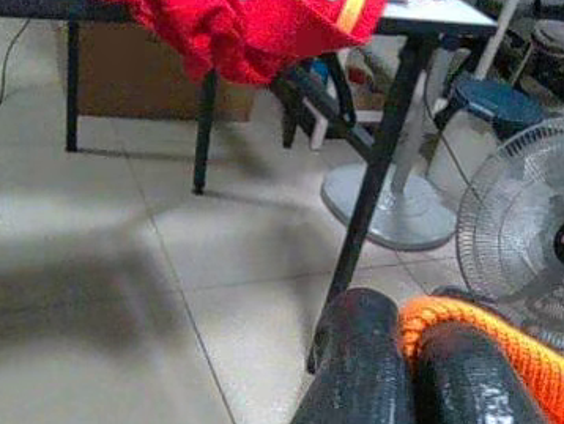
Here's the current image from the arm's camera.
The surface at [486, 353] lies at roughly 7 cm from the camera.
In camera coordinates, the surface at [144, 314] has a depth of 114 cm.
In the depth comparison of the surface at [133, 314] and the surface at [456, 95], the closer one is the surface at [133, 314].
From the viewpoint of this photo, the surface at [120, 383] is 101 cm away.
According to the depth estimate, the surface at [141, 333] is 110 cm from the camera.
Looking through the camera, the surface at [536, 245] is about 111 cm away.
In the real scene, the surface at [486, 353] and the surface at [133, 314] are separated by 111 cm, point to point.
